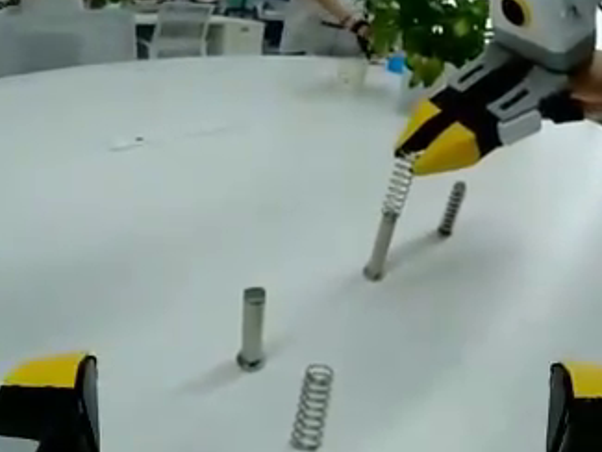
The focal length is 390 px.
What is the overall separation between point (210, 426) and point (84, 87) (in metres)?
0.775

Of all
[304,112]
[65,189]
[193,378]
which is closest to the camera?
[193,378]

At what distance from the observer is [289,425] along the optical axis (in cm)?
19.2

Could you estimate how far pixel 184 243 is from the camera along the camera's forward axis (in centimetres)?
31.8

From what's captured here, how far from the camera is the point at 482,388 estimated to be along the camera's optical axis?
0.218m

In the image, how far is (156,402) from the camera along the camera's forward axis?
0.190 m

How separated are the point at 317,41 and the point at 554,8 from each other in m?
1.411

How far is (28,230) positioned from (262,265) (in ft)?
0.707

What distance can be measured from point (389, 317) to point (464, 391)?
0.078 meters

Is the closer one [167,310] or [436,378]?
[436,378]

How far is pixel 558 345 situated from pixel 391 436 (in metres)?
0.164

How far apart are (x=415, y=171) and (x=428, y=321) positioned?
0.110 meters

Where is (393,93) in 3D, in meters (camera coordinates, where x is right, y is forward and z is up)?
(0.246, 0.986, 0.353)

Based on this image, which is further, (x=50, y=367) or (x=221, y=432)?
(x=221, y=432)

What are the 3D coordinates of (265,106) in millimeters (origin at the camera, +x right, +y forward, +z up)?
(-68, 703, 220)

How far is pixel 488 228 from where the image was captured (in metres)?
0.402

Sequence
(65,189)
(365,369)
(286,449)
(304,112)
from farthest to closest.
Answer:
(304,112), (65,189), (365,369), (286,449)

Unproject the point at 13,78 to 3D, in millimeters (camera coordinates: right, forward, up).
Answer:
(-725, 729, 335)

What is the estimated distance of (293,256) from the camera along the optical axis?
0.322 m

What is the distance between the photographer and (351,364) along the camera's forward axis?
233mm

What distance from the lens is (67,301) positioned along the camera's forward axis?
0.237 meters

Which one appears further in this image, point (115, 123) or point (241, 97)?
point (241, 97)

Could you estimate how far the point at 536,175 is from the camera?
0.590 metres
